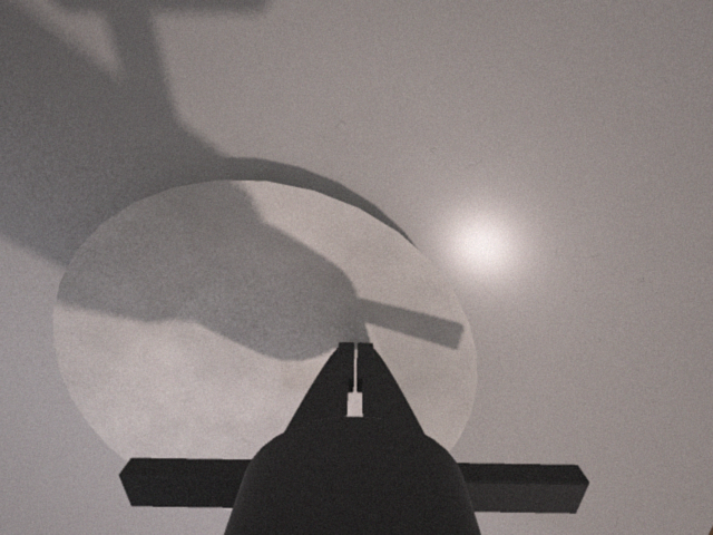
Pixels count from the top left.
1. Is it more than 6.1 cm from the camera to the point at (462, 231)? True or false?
true
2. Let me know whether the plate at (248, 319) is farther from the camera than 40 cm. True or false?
false
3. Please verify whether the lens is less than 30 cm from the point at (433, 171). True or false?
true
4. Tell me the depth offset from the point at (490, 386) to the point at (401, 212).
-3.5 cm
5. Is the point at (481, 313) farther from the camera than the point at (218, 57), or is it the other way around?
the point at (481, 313)
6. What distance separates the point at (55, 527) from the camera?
23.1 cm
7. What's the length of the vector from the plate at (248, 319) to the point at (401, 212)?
9.0 cm
